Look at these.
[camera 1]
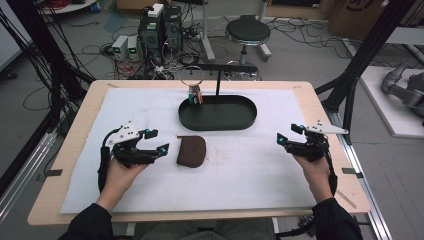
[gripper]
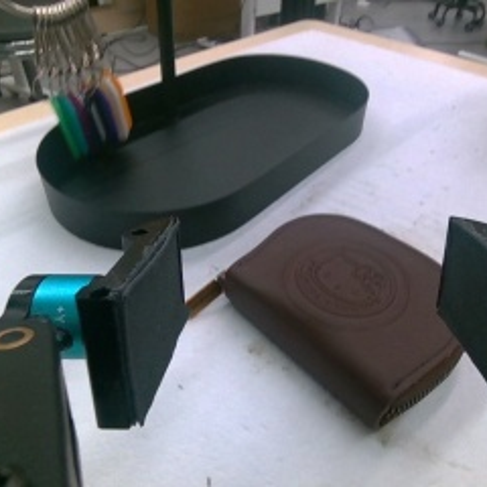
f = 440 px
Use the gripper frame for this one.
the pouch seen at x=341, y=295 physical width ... 106 mm
